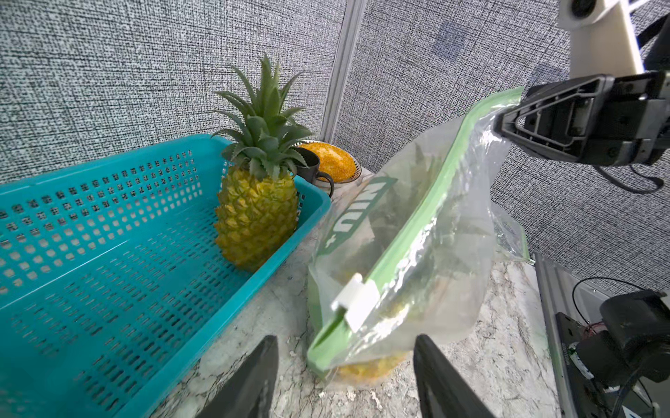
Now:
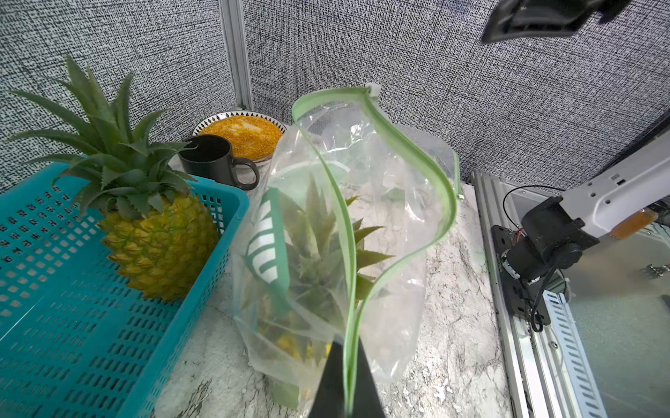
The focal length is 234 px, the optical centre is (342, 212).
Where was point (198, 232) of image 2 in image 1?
[288, 211]
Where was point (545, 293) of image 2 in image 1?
[627, 410]
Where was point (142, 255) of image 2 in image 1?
[244, 213]
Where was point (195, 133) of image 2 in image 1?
hidden
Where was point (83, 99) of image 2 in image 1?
[266, 81]
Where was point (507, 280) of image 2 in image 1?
[576, 377]
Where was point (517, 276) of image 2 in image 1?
[590, 376]
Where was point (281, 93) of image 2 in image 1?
[359, 139]
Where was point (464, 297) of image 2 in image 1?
[522, 376]
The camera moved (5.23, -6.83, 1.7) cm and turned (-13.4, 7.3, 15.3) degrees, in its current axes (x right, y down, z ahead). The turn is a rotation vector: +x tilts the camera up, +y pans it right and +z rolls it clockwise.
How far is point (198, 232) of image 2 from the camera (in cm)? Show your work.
Match in image 1: (288, 211)
Lens distortion: small
With the camera's turn undone = (288, 211) rotated by (13.4, -7.3, -15.3) degrees = (248, 174)
Shift in y = 174 - 232 = -58 px
Pixels from centre = 174 - 212 = -38 px
Depth = (focal length * move down - pixels from centre * move ahead) / shift = (234 * (-6.83) - (-38) * 1.7) / (-58) = (-1598.22 - (-64.6)) / (-58) = -1533.62 / (-58) = 26.4 cm
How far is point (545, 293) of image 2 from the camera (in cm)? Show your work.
Match in image 1: (627, 410)
Lens distortion: small, but non-square pixels can throw off triangulation
Depth: about 44.2 cm
